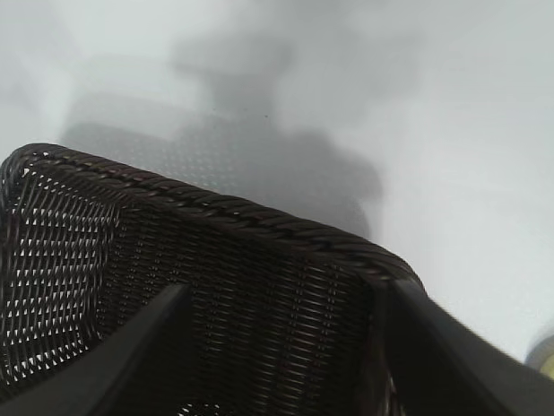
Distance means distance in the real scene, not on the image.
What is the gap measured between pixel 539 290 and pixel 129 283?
11.33 inches

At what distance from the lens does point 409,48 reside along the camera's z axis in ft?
1.05

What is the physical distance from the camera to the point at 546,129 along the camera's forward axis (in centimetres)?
29.1

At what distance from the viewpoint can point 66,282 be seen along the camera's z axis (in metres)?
0.35

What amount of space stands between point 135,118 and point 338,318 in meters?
0.23

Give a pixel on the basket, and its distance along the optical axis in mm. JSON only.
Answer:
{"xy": [241, 218], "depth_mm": 233}

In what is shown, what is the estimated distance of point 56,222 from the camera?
336mm

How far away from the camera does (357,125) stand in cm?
32.8

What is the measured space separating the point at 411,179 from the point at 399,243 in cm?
4.4

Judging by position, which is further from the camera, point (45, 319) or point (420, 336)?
point (45, 319)

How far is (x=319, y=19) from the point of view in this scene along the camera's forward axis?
34.2 centimetres

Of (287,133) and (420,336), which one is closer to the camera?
(420,336)

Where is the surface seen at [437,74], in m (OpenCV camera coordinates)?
(0.109, -0.091, 0.314)

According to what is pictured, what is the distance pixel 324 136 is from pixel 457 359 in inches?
10.34

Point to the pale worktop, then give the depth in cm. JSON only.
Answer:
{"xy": [456, 128], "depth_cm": 30.7}

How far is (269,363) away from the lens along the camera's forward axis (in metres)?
0.33

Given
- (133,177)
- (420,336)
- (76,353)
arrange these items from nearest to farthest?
(420,336)
(133,177)
(76,353)

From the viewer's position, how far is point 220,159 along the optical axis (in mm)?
358

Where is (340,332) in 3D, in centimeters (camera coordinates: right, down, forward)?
(4.3, 8.4, 31.4)

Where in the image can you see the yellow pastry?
(553, 359)
